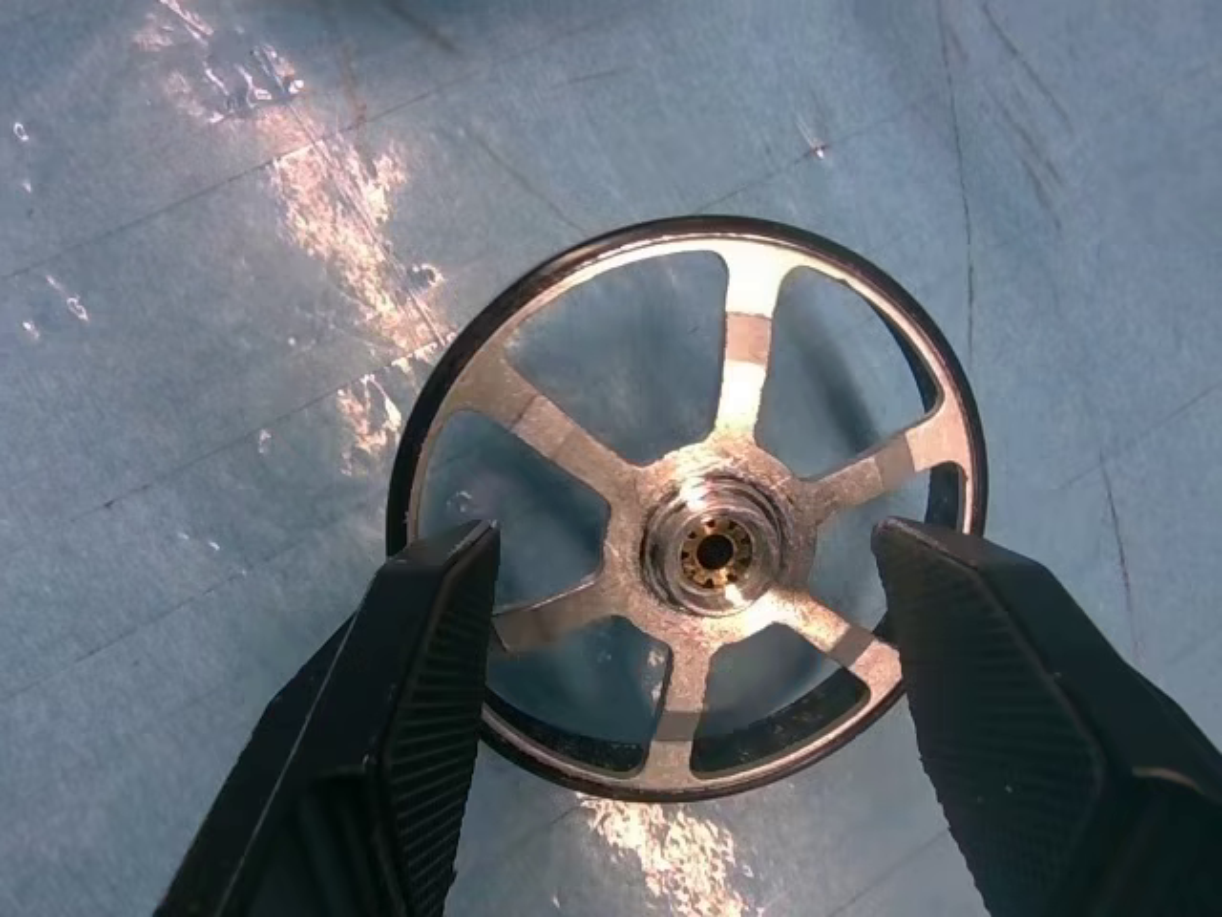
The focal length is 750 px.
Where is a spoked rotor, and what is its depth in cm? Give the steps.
Pixel: (711, 539)
Endpoints: (569, 253), (826, 752)
Apparent span = sqrt((826 - 569)^2 + (752 - 253)^2) = 561 px
Physical span ≈ 8.4 cm
Depth = focal length * physical span / apparent span = 750 * 8.4 / 561 = 11.2 cm
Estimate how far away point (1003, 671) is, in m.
0.072
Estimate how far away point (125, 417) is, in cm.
11.2
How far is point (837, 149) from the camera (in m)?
0.131
